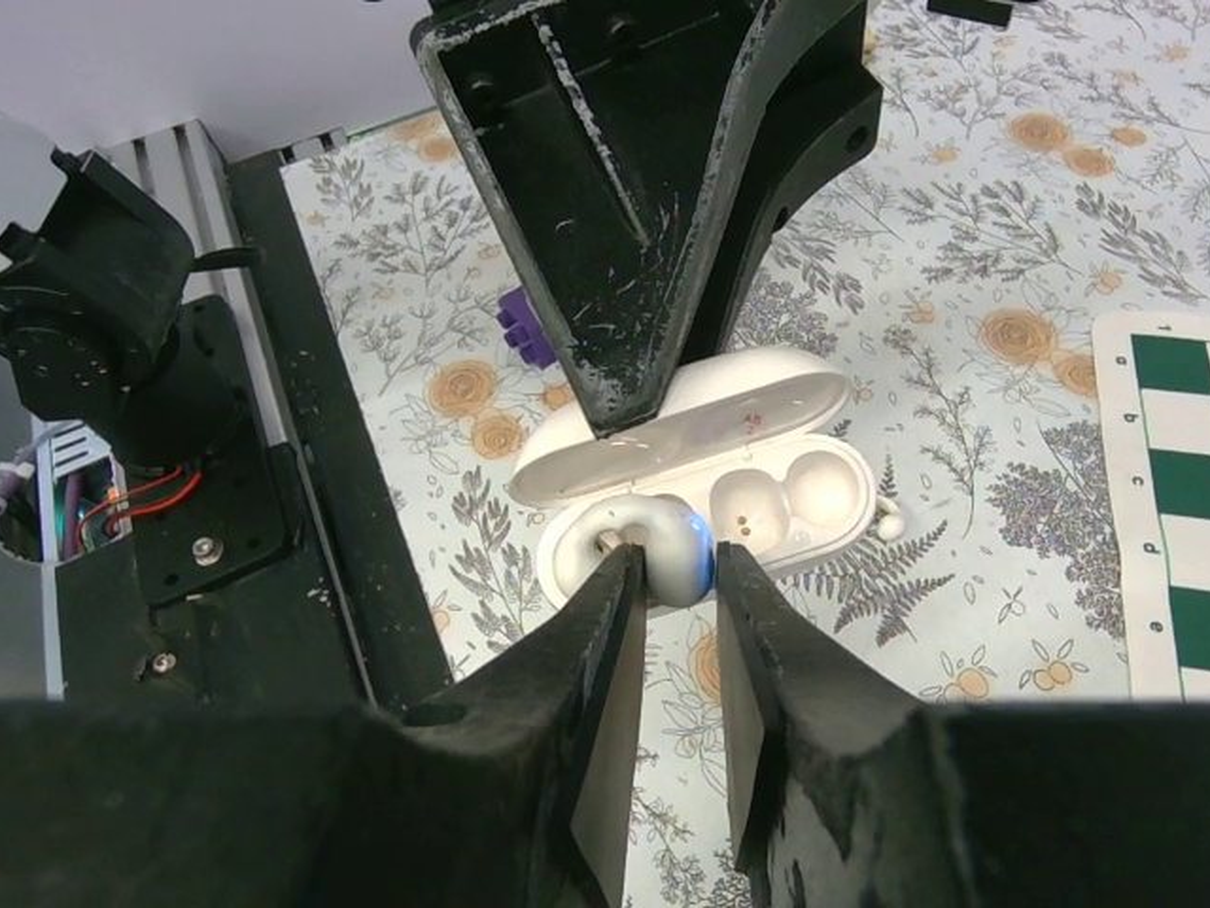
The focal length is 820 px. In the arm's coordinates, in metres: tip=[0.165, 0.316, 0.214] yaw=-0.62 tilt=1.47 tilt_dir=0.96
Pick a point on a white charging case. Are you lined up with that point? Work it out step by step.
White charging case: at (726, 453)
Going straight down, the gripper lands at: (678, 563)
Offset right in the picture ~ 0.010 m
Offset up in the picture ~ 0.019 m
Picture right, in the arm's axes = (cos(yaw), sin(yaw)) = (cos(-0.62), sin(-0.62)) = (0.814, -0.581)
Picture up, in the arm's axes = (-sin(yaw), cos(yaw)) = (0.581, 0.814)
Move = offset right * picture right + offset up * picture up = 0.010 * (0.814, -0.581) + 0.019 * (0.581, 0.814) = (0.019, 0.010) m
Target = tip + move = (0.165, 0.316) + (0.019, 0.010) = (0.184, 0.326) m
Distance to move = sqrt(0.019**2 + 0.010**2) = 0.021 m
Lined up (within 0.02 m)? 0.021 >= 0.02, so no
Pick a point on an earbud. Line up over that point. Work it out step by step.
Earbud: at (626, 519)
Going straight down, the gripper lands at: (678, 563)
Offset right in the picture ~ -0.008 m
Offset up in the picture ~ 0.004 m
Picture right, in the arm's axes = (cos(yaw), sin(yaw)) = (cos(-0.62), sin(-0.62)) = (0.814, -0.581)
Picture up, in the arm's axes = (-sin(yaw), cos(yaw)) = (0.581, 0.814)
Move = offset right * picture right + offset up * picture up = -0.008 * (0.814, -0.581) + 0.004 * (0.581, 0.814) = (-0.004, 0.008) m
Target = tip + move = (0.165, 0.316) + (-0.004, 0.008) = (0.161, 0.324) m
Distance to move = sqrt((-0.004)**2 + 0.008**2) = 0.009 m
Already lined up (within 0.02 m)? 0.009 < 0.02, so yes
